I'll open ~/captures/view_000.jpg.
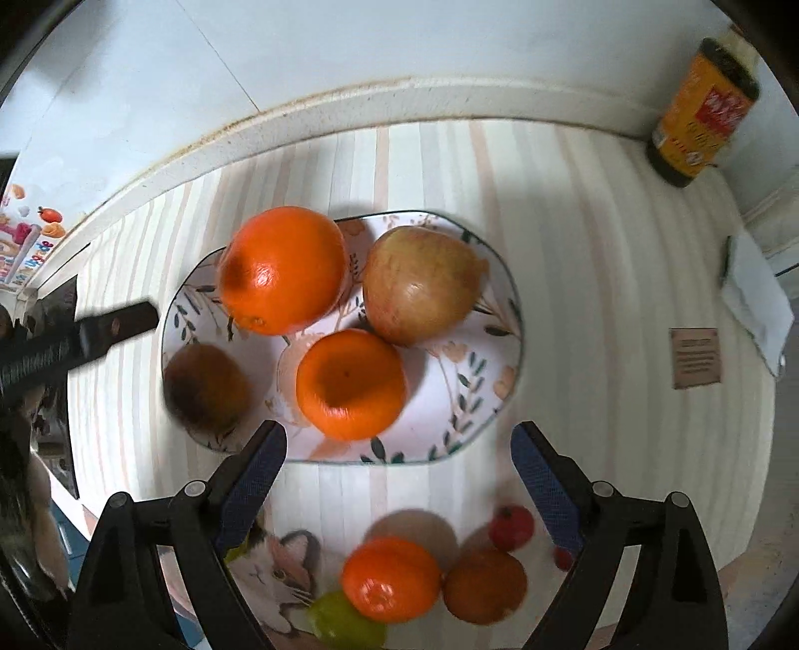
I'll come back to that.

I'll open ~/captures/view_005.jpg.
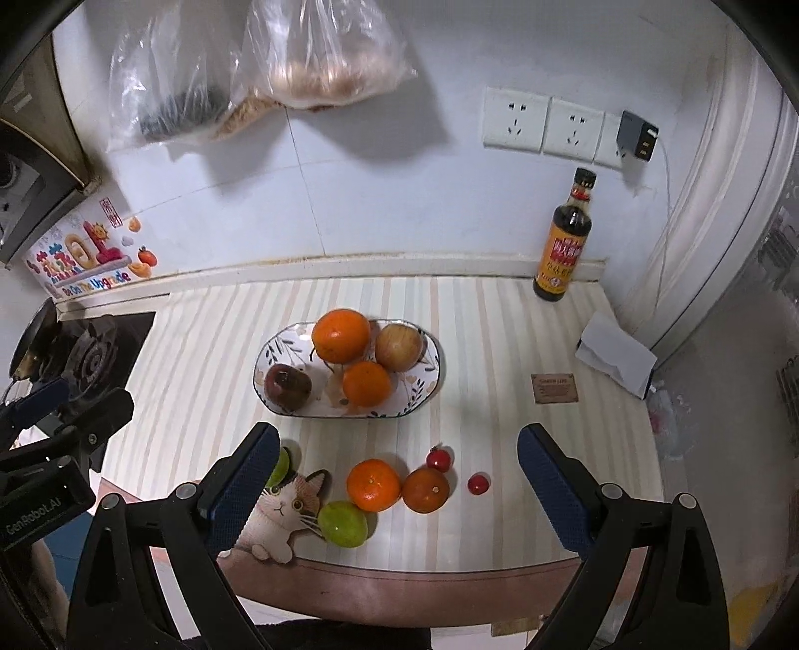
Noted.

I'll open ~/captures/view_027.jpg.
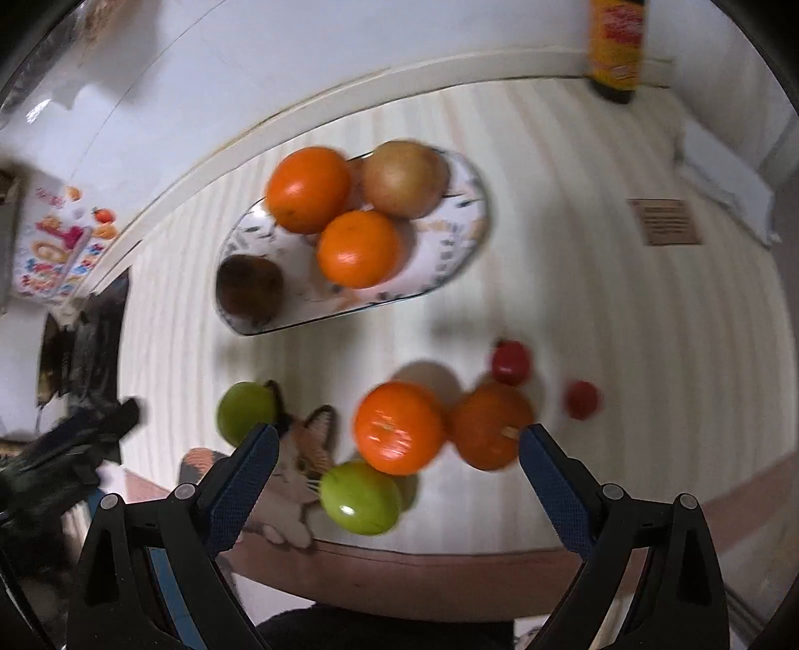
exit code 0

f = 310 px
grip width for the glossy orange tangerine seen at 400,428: 0.060 meters.
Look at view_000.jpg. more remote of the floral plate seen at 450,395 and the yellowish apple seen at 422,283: The floral plate.
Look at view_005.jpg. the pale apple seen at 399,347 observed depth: 0.405 meters.
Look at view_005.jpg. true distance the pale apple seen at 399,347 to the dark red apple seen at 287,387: 0.156 meters.
